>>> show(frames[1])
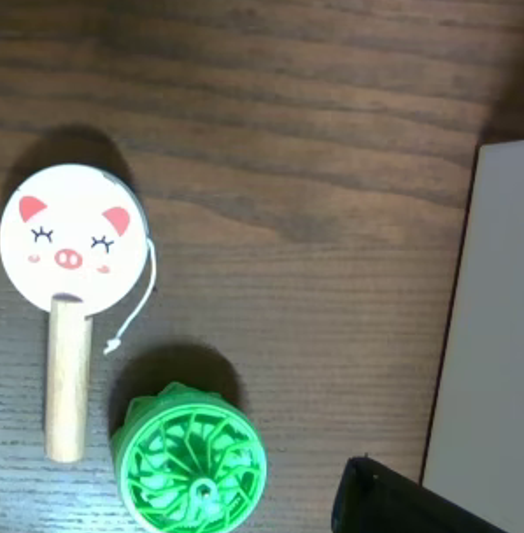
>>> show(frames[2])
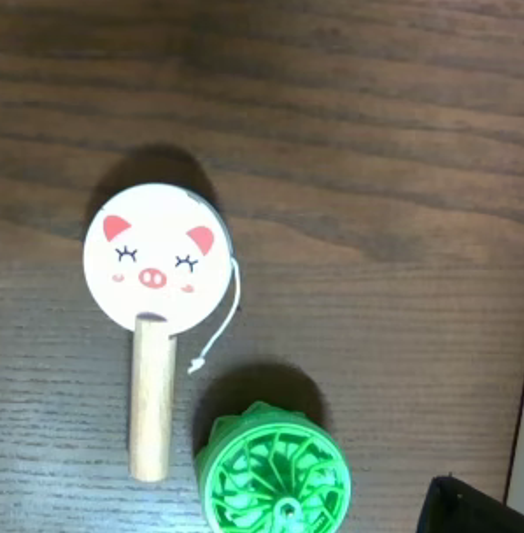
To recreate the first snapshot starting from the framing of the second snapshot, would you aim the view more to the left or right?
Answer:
right
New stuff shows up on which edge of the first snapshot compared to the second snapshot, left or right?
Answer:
right
